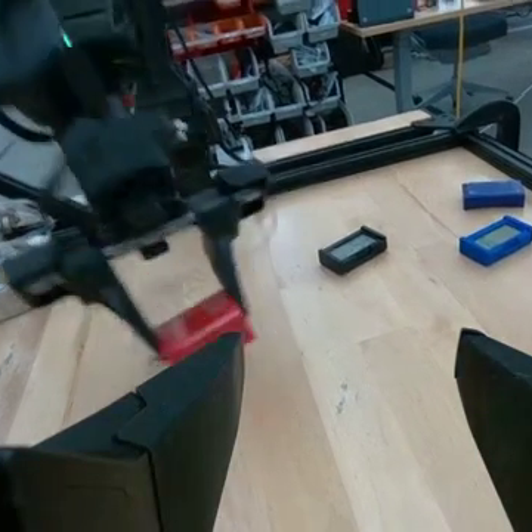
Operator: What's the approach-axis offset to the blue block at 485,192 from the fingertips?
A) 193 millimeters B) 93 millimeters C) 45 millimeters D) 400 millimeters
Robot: D
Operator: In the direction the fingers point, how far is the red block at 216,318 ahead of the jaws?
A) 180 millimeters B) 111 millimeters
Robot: A
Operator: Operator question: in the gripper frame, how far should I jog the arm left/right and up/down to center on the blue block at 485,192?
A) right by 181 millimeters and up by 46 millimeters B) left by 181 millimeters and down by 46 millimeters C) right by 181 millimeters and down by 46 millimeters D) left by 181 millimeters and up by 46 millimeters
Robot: C
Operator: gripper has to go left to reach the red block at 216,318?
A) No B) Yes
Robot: B
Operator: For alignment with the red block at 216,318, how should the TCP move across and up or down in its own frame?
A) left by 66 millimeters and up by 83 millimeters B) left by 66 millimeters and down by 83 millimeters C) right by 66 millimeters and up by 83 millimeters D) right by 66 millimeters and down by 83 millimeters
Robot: B
